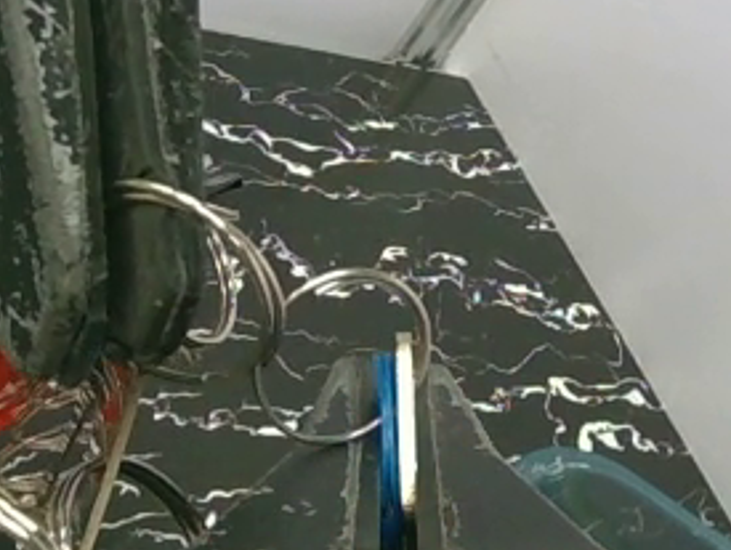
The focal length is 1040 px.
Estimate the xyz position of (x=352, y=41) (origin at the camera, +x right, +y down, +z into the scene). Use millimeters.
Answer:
(-11, -213, 945)

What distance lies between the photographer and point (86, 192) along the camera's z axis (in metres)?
0.09

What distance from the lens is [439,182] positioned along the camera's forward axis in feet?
2.68

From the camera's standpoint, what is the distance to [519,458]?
661 mm

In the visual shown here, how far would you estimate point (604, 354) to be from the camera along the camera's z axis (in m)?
0.78

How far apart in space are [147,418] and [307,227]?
208mm

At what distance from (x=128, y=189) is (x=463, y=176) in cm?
75.8

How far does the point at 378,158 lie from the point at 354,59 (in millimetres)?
121

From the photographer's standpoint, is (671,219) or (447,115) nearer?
(671,219)

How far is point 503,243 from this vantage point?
31.96 inches

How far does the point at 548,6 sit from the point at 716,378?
0.34 metres

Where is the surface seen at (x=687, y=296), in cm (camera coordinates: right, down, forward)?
(24.0, 1.5, 76.7)

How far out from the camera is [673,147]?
0.77 meters

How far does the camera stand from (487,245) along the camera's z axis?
79.8 centimetres

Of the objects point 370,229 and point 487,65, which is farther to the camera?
point 487,65

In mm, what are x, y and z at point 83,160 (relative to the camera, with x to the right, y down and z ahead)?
(-25, -10, 93)

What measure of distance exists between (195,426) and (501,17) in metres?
0.53

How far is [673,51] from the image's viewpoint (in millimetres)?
771

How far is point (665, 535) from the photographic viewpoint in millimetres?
575

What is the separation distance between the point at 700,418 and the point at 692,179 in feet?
0.58
